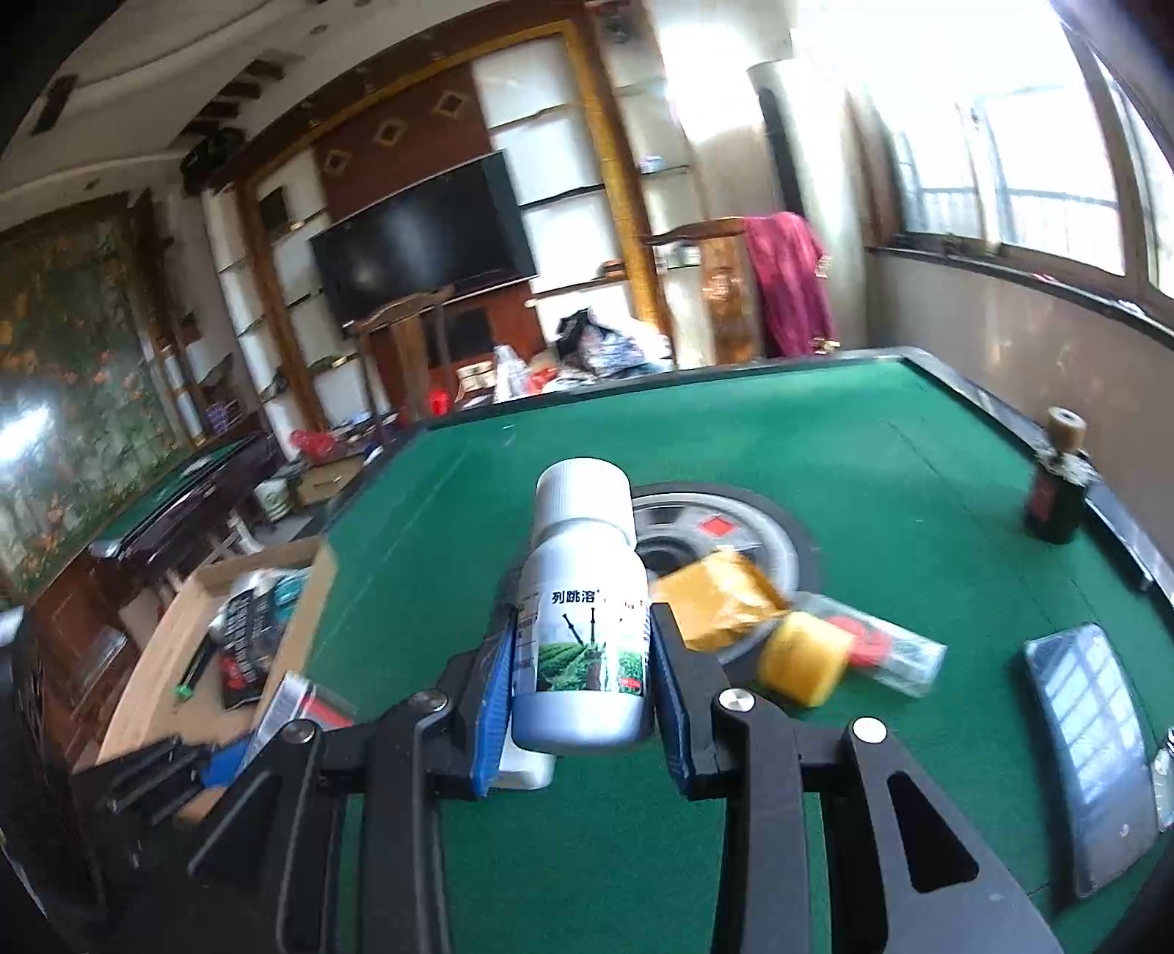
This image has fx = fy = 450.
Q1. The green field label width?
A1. about 3.1 cm

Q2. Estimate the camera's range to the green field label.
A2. about 9.9 cm

